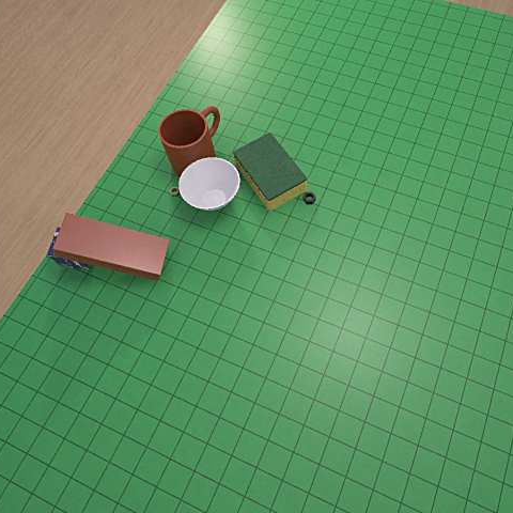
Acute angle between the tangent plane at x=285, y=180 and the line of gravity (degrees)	90
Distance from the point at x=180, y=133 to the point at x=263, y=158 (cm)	13.4
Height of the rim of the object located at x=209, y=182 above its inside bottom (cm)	4.1
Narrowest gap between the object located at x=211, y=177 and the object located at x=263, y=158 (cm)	1.8
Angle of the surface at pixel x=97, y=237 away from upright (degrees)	68
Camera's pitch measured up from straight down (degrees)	26
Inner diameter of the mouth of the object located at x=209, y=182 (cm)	8.1
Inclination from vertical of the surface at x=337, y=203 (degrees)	90
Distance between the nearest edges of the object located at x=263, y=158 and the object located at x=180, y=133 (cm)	3.1
